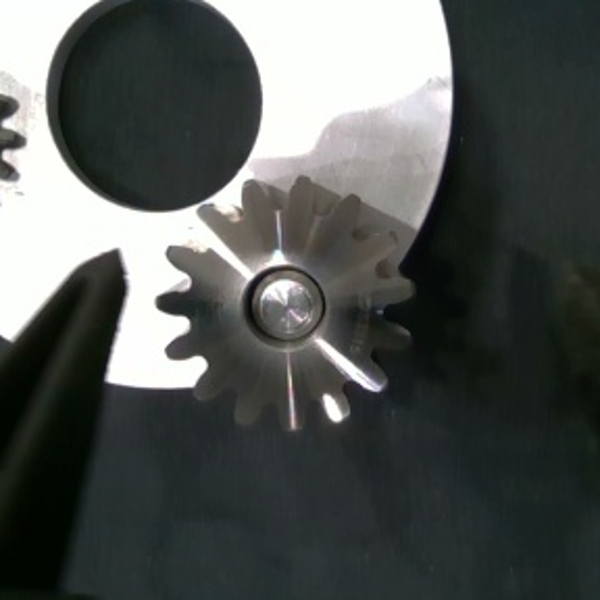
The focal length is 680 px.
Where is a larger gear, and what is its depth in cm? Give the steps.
Pixel: (282, 307)
Edges: (272, 405), (301, 177)
Size in the image = √((301 - 272)² + (405 - 177)²) = 230 px
Actual size ≈ 4.2 cm
Distance from the camera = focal length × actual size / size in the image = 680 × 4.2 / 230 = 12.4 cm
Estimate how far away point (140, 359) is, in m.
0.165
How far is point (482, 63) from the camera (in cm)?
16.0
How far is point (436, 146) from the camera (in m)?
0.151
